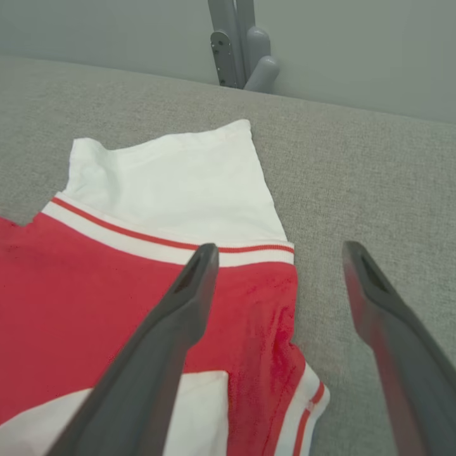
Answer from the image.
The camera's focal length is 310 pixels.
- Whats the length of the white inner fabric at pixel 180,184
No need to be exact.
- 5 inches
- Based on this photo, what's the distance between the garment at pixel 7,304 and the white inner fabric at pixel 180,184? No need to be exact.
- 5 inches
